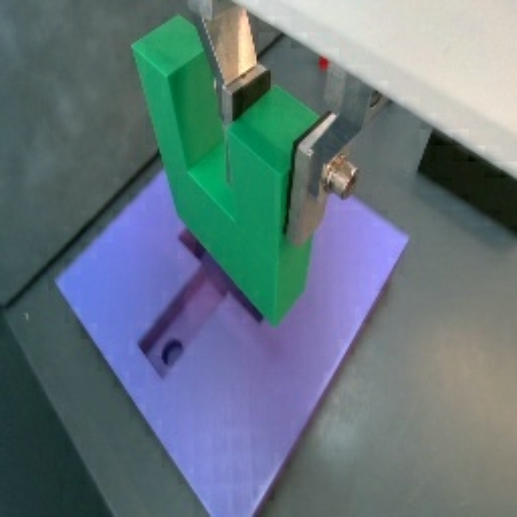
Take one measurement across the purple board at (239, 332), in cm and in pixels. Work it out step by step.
True span: about 23.4 cm
Opposite edges: (89, 248), (327, 382)
Span in pixels = sqrt((327 - 89)^2 + (382 - 248)^2) = 273 px
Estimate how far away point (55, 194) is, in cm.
36.0
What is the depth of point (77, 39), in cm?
36.4
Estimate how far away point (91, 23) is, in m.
0.370
